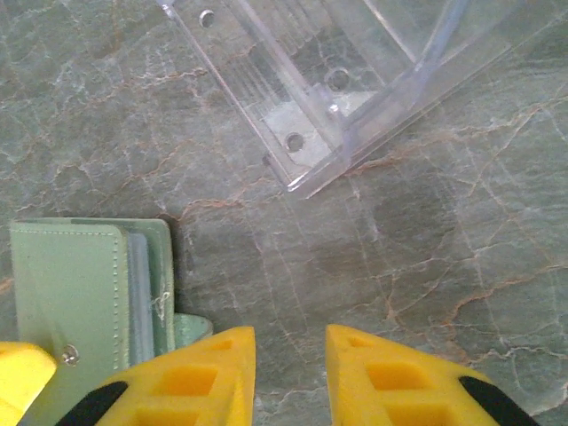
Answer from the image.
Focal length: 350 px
Looking at the gripper, you'd find the pale strip off to the left in this shot.
In order to be centred horizontally, the card holder near 75,288 would have to be shifted to the right.
